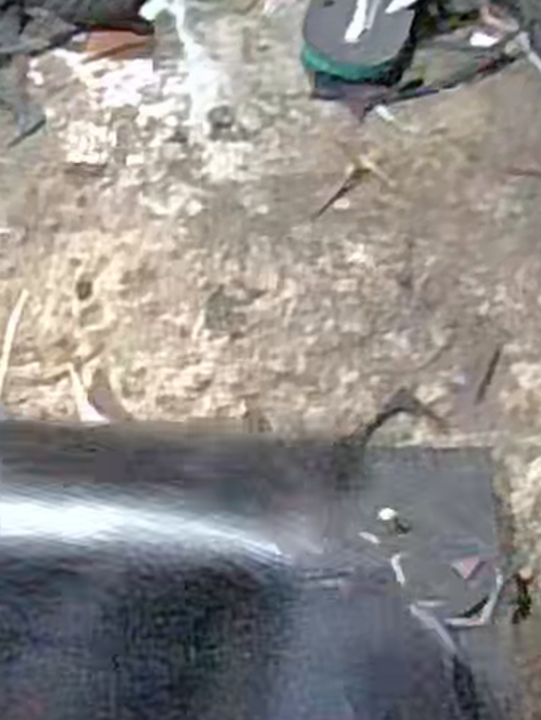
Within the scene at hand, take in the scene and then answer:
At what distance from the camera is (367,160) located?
0.865m

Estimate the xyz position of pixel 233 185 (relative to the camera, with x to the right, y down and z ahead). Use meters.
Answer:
(-0.027, -0.129, 0.846)

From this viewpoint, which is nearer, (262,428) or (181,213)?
(262,428)

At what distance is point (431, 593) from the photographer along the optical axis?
0.679 meters

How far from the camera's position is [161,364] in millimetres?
767

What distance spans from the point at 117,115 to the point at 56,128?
48 mm

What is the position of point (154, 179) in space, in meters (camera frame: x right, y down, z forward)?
(-0.087, -0.134, 0.847)

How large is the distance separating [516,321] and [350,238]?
0.426 ft

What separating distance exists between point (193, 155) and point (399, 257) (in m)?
0.175

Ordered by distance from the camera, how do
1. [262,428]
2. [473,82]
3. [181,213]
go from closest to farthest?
[262,428]
[181,213]
[473,82]

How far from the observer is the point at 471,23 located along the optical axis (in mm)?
944

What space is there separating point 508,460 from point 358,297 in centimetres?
15.2

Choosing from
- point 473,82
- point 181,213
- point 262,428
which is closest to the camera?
point 262,428

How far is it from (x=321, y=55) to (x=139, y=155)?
17.7 centimetres

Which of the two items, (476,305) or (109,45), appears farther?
(109,45)

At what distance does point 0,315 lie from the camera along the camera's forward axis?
2.562ft

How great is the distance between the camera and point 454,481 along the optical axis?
72.9cm

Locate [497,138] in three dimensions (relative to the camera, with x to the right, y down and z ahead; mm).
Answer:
(174, -171, 889)

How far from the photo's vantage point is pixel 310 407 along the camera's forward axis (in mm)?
755

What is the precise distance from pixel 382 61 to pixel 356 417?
32.4 cm

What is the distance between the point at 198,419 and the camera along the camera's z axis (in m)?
0.746

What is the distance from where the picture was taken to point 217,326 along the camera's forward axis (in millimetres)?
780

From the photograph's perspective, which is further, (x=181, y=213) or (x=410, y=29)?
(x=410, y=29)
